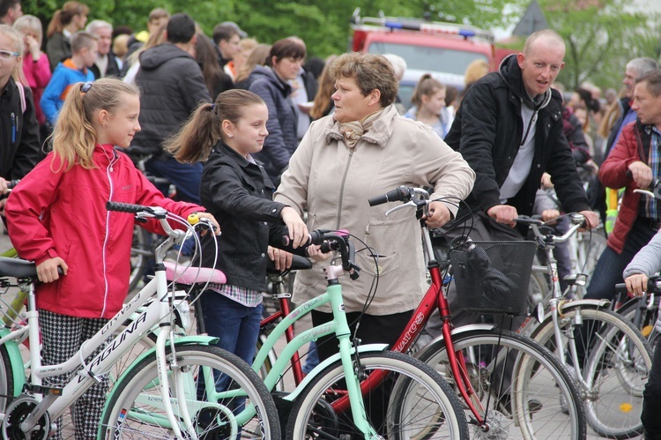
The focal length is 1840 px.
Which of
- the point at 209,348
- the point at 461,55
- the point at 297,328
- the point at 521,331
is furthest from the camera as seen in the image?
the point at 461,55

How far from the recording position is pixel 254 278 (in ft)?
28.9

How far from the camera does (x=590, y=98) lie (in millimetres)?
33312

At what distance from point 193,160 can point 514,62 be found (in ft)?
9.67

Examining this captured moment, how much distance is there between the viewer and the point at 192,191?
1596 centimetres

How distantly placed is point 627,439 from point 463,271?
9.80ft

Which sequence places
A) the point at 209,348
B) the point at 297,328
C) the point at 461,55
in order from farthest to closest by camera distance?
1. the point at 461,55
2. the point at 297,328
3. the point at 209,348

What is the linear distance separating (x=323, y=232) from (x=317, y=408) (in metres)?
0.81

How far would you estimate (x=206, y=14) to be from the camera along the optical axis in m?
39.6

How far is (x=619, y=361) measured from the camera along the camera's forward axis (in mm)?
10891

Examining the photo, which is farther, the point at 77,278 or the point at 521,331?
the point at 521,331

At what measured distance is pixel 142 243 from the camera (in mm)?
16656

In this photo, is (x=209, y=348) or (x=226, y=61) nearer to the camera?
(x=209, y=348)

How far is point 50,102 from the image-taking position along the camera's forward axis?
17875mm

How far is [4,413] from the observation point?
866cm

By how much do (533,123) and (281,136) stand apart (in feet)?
15.4

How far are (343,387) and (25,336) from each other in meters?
1.60

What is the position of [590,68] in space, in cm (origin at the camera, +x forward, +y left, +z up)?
(7881, -1113, 650)

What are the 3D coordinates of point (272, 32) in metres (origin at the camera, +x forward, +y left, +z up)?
(54.00, 1.70, 5.52)

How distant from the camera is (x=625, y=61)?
7812cm

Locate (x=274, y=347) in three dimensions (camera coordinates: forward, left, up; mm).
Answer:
(9539, 290, -663)

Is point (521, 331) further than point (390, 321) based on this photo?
Yes

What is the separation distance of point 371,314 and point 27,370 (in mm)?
1722
